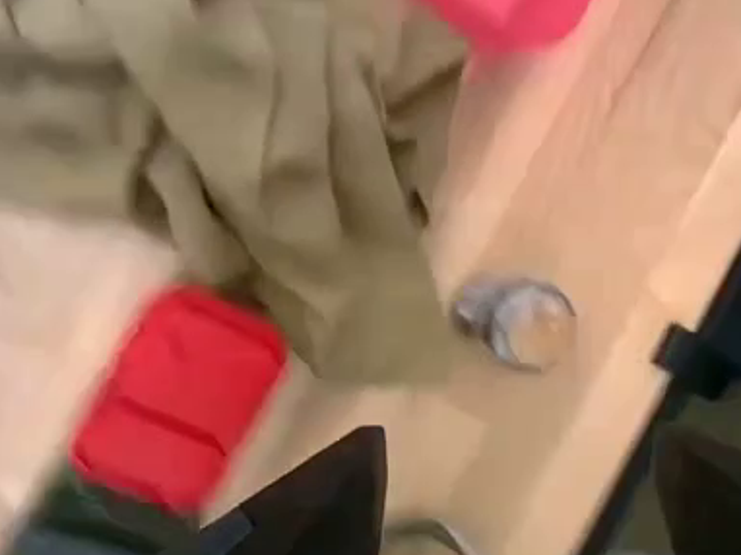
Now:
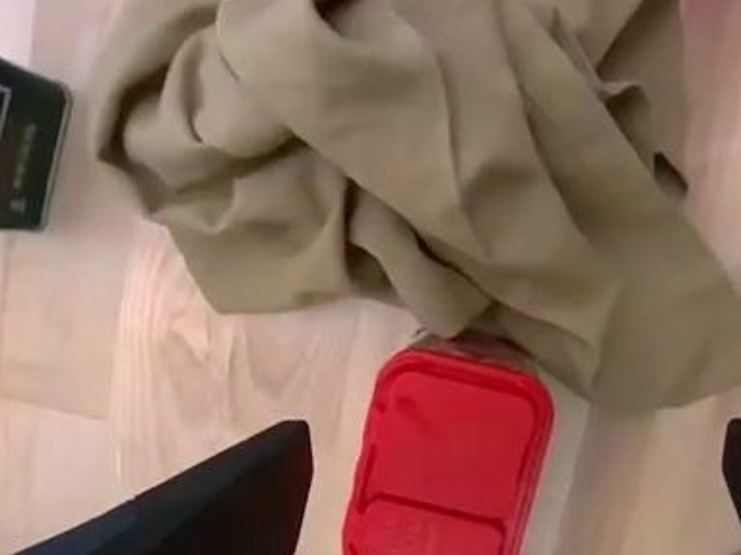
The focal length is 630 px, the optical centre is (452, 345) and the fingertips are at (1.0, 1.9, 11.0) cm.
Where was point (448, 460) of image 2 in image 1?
[195, 386]
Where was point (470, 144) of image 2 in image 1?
[281, 137]
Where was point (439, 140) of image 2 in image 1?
[257, 127]
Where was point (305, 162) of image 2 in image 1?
[120, 91]
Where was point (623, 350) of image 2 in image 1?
[350, 333]
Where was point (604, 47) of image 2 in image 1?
[397, 101]
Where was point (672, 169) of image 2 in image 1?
[421, 206]
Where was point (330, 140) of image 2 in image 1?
[165, 92]
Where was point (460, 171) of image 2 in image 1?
[267, 156]
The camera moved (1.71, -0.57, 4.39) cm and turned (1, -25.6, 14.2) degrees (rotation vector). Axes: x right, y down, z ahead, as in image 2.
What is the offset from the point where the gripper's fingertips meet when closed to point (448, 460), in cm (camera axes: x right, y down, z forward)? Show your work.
Same point in image 1: (195, 386)
Lens distortion: small
Without the rotation = (195, 386) rotated by (-1, 25.6, -14.2) degrees = (504, 418)
Shift in x = 504 - 448 = 56 px
Pixels from centre = 504 - 452 = 52 px
Depth = (focal length × move right - pixels from centre × move ahead) / shift = (630 × 1.71 - 52 × 4.39) / 56 = (1077.3 - 228.28) / 56 = 849.02 / 56 = 15.2 cm
Right of the camera = (x - centre x) × depth / focal length = (448 - 452) × 15.2 / 630 = -0.1 cm
Down from the camera = (y - centre y) × depth / focal length = (460 - 345) × 15.2 / 630 = 2.8 cm
Offset = (right, down, depth) - fingertips = (-0.1, 2.8, 15.2) - (1.0, 1.9, 11.0) = (-1.1, 0.9, 4.2) cm
Between the fingers? no
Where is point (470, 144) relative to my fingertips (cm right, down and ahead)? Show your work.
Same point in image 1: (281, 137)
Lens distortion: small
Without the rotation = (281, 137) rotated by (-1, 25.6, -14.2) degrees = (522, 168)
Shift in x = 522 - 470 = 52 px
Pixels from centre = 522 - 452 = 70 px
Depth = (focal length × move right - pixels from centre × move ahead) / shift = (630 × 1.71 - 70 × 4.39) / 52 = (1077.3 - 307.3) / 52 = 770 / 52 = 14.8 cm
Right of the camera = (x - centre x) × depth / focal length = (470 - 452) × 14.8 / 630 = 0.4 cm
Down from the camera = (y - centre y) × depth / focal length = (144 - 345) × 14.8 / 630 = -4.7 cm
Offset = (right, down, depth) - fingertips = (0.4, -4.7, 14.8) - (1.0, 1.9, 11.0) = (-0.6, -6.6, 3.8) cm
Between the fingers? no
